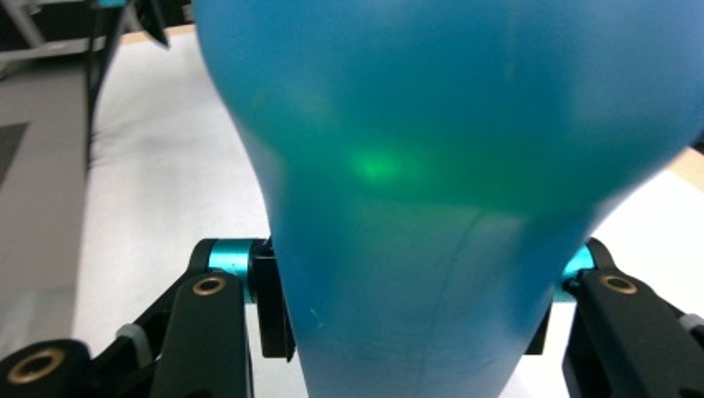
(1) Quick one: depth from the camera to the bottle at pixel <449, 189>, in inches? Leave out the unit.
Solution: 1.8
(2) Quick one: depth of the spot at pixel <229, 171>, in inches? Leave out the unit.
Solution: 13.1
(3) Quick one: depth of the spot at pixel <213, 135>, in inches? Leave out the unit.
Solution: 14.6
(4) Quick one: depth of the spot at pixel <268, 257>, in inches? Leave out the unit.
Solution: 3.3
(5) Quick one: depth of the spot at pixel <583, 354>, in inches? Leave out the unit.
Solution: 2.8
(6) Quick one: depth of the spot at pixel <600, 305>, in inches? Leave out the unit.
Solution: 2.6
